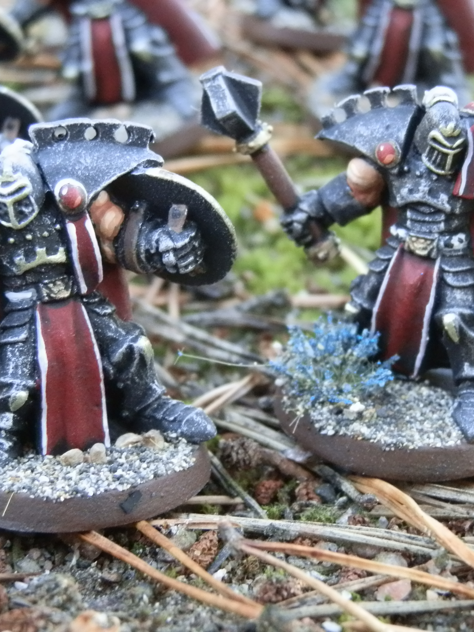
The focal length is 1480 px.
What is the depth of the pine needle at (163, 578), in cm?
12.8
